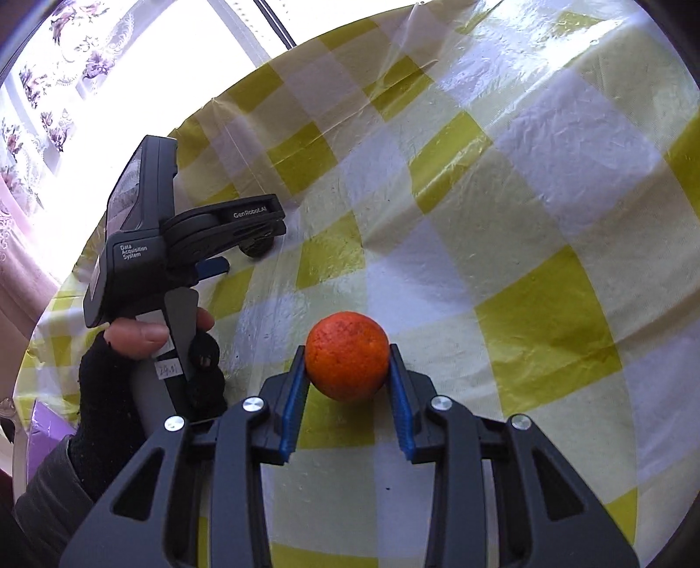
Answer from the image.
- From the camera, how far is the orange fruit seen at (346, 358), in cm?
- ~9.7 centimetres
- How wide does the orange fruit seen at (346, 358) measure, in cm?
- ~3.3 centimetres
